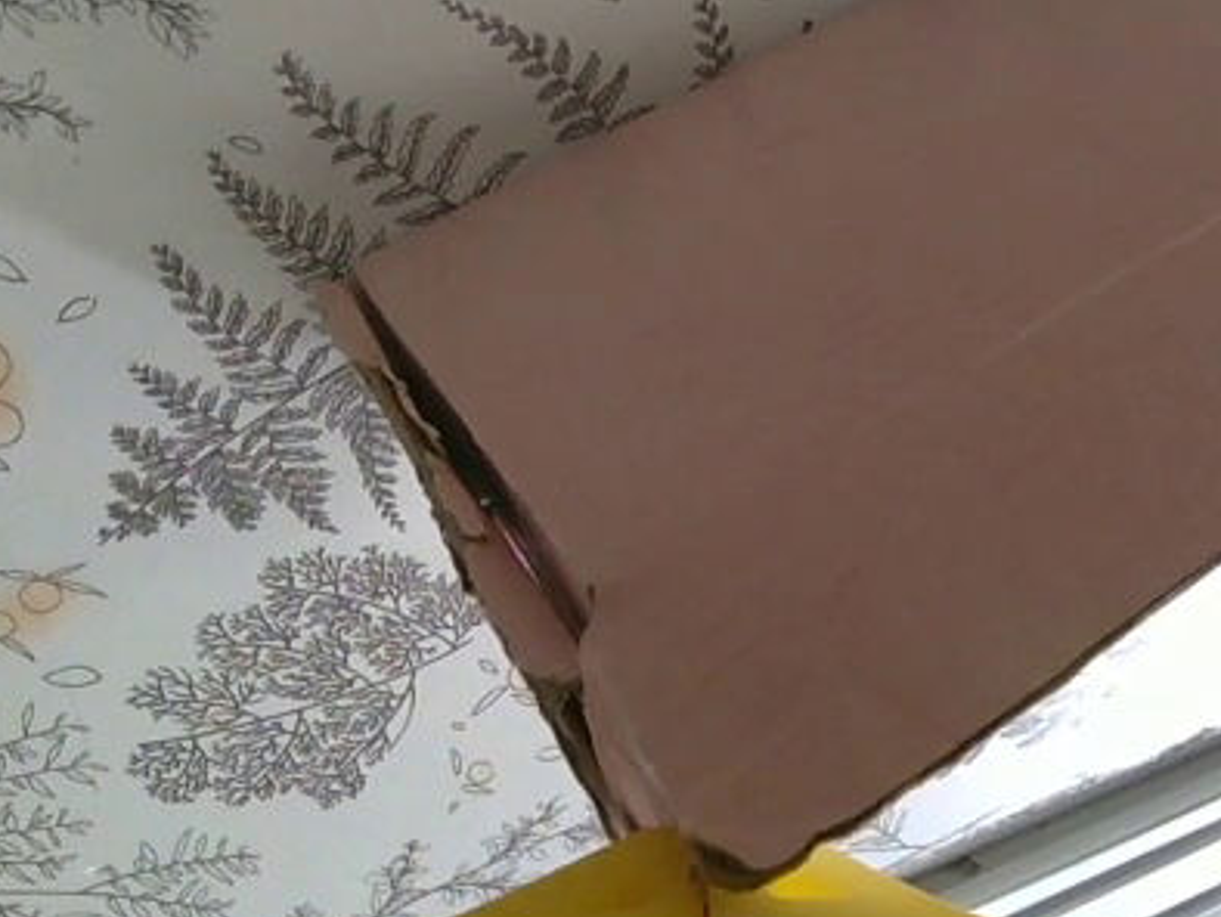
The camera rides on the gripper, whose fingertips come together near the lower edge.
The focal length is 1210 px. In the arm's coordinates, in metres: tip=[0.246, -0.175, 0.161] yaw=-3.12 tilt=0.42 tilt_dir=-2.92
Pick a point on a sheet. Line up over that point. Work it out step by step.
Sheet: at (110, 720)
Where the gripper would land: (375, 367)
Gap right in the picture ≈ -0.056 m
Gap up in the picture ≈ -0.063 m
Picture right, in the arm's axes = (cos(yaw), sin(yaw)) = (cos(-3.12), sin(-3.12)) = (-1.000, -0.022)
Picture up, in the arm's axes = (-sin(yaw), cos(yaw)) = (0.022, -1.000)
Move = gap right * picture right + gap up * picture up = -0.056 * (-1.000, -0.022) + (-0.063) * (0.022, -1.000) = (0.055, 0.064) m
New position = tip + move = (0.246, -0.175) + (0.055, 0.064) = (0.301, -0.111) m
Length of the move = sqrt(0.055^2 + 0.064^2) = 0.084 m
Lined up to begin with (within 0.02 m)? 0.084 >= 0.02, so no
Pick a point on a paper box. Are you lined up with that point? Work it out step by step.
Paper box: at (847, 388)
Where the gripper would land: (375, 367)
Gap right in the picture ≈ 0.029 m
Gap up in the picture ≈ 0.027 m
Picture right, in the arm's axes = (cos(yaw), sin(yaw)) = (cos(-3.12), sin(-3.12)) = (-1.000, -0.022)
Picture up, in the arm's axes = (-sin(yaw), cos(yaw)) = (0.022, -1.000)
Move = gap right * picture right + gap up * picture up = 0.029 * (-1.000, -0.022) + 0.027 * (0.022, -1.000) = (-0.028, -0.028) m
New position = tip + move = (0.246, -0.175) + (-0.028, -0.028) = (0.218, -0.203) m
Length of the move = sqrt((-0.028)^2 + (-0.028)^2) = 0.040 m
Lined up (within 0.02 m)? 0.040 >= 0.02, so no
